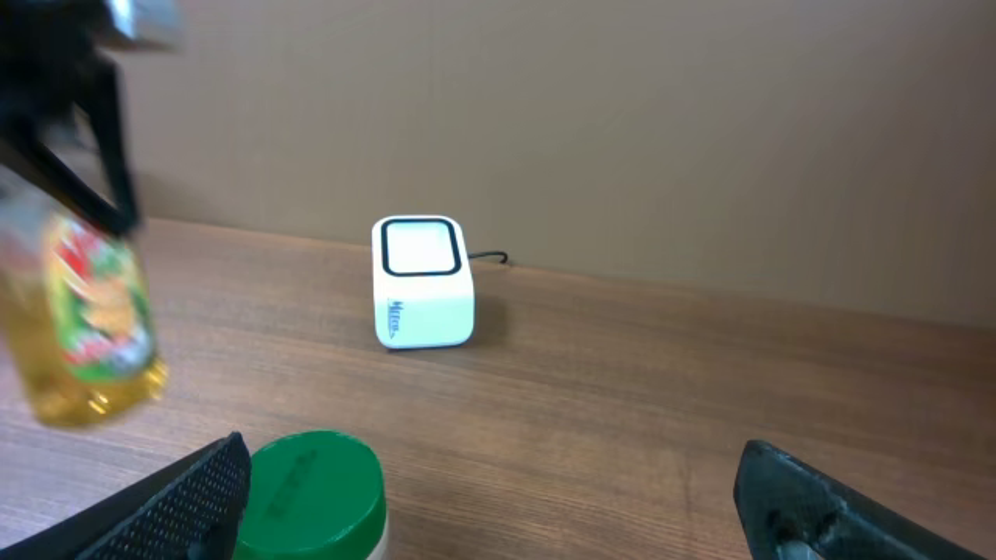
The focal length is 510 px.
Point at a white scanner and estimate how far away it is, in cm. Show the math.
Position in the image: (424, 280)
Opposite edges: (374, 283), (472, 279)
Span in pixels = sqrt((472 - 374)**2 + (283 - 279)**2) = 98 px
Real span ~ 8.6 cm
Distance from the camera = focal length * real span / span in pixels = 510 * 8.6 / 98 = 44.8 cm
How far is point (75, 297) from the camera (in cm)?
24.2
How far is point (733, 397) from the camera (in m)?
0.422
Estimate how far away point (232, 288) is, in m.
0.545
